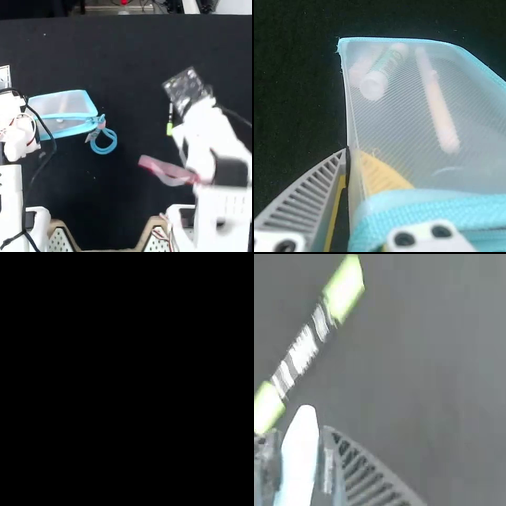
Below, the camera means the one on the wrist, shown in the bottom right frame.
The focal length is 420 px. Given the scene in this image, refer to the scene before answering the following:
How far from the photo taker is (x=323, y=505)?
270 mm

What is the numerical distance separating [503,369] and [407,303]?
0.097 m

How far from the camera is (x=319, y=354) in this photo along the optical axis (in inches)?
11.35

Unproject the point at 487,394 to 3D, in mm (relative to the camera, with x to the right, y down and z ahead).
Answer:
(84, 11, 344)

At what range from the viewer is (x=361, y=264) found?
1.029 feet

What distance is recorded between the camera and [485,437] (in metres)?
0.336

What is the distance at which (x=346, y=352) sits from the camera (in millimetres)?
296

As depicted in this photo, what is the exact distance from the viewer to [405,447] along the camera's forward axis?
306mm

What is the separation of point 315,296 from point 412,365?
8.8cm

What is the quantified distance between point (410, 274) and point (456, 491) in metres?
0.166

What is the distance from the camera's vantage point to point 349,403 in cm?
29.2

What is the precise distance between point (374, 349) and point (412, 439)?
7.0 cm

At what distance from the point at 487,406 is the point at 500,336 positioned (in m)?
0.060

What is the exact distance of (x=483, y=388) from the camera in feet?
1.122

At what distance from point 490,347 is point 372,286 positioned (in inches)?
4.34

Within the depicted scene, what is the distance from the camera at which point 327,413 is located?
285 millimetres

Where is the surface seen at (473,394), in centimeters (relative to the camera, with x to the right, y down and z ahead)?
(7.1, 1.1, 33.7)

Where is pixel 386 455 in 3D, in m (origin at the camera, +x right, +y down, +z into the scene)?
(0.004, 0.053, 0.298)
